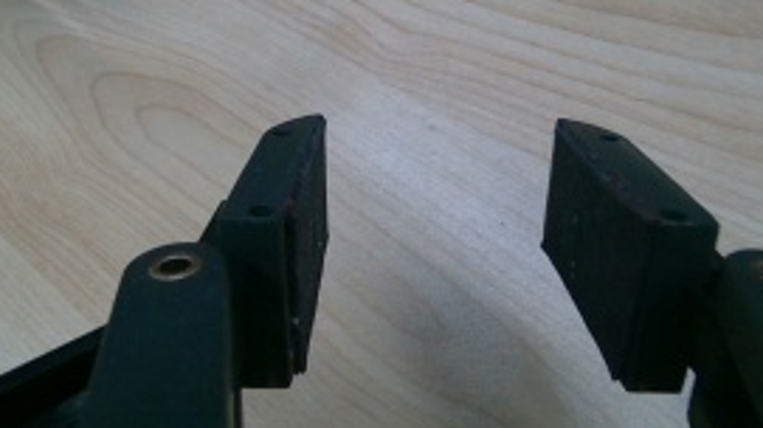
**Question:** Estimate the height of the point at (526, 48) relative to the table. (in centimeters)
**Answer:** 0.0 centimeters

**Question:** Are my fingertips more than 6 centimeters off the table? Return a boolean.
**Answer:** False

